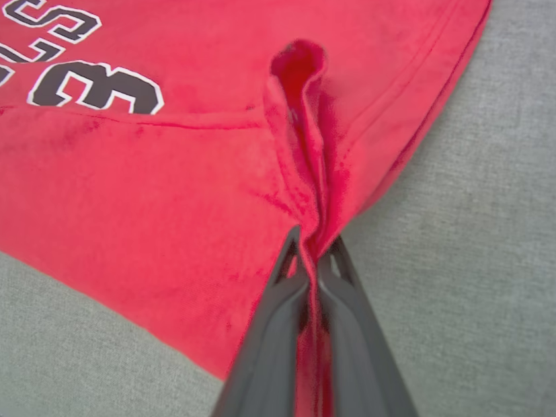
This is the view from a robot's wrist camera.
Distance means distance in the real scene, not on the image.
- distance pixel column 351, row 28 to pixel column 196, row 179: 0.112 meters
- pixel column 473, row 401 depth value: 0.130 meters
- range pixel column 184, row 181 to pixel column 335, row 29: 0.112 meters
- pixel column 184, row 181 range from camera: 0.184 meters
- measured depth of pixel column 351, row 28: 0.166 meters
